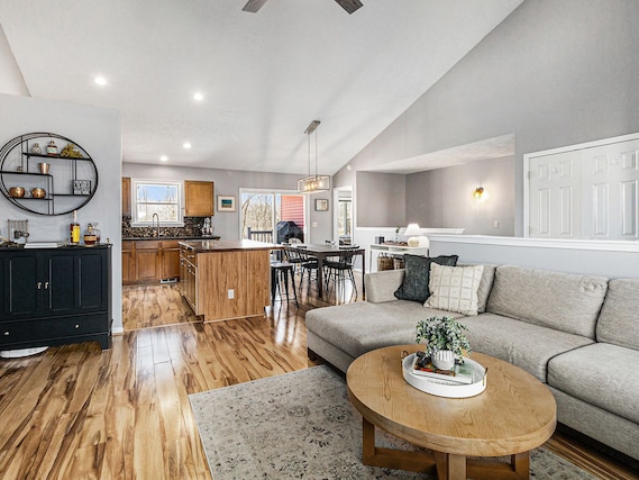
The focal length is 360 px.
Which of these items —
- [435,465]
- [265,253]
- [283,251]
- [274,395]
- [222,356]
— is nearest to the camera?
[435,465]

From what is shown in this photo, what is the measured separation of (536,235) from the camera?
4.60 metres

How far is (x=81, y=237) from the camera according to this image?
3724 millimetres

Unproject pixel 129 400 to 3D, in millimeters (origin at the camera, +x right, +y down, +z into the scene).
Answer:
(-1299, 1098, 2423)

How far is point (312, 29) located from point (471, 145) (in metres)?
2.91

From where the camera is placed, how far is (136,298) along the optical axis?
5.74 metres

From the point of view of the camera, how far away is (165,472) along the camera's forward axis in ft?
5.63

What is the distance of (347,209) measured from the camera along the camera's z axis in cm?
963

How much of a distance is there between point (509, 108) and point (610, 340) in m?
3.59

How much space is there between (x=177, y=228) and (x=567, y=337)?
730 centimetres

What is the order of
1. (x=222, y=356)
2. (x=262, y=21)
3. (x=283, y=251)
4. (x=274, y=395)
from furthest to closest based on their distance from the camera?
(x=283, y=251) > (x=262, y=21) > (x=222, y=356) > (x=274, y=395)

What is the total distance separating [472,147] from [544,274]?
3424 millimetres

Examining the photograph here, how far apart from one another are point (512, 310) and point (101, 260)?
3697mm

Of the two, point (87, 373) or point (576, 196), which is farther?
point (576, 196)

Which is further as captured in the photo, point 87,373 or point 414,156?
point 414,156

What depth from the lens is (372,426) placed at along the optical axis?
1.75 m

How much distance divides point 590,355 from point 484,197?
18.5 feet

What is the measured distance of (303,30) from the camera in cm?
418

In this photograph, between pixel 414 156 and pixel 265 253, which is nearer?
pixel 265 253

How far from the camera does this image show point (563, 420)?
6.33 ft

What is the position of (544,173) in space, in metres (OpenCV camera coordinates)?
(2.81, -0.83, 4.46)

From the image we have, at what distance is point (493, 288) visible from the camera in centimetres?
304

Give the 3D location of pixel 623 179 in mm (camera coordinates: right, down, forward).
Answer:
(3191, -637, 3743)
